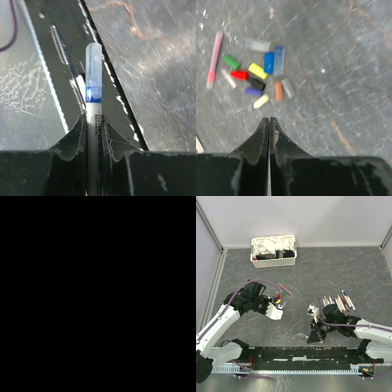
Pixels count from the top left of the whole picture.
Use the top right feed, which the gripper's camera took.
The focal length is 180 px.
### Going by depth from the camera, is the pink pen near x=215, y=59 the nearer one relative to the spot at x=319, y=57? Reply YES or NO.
NO.

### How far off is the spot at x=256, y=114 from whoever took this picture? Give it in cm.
33.0 cm.

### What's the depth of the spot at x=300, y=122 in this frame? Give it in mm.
301 mm.

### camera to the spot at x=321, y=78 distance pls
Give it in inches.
10.2 in.

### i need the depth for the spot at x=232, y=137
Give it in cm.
38.5 cm.

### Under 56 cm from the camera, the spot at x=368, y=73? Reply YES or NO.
YES.

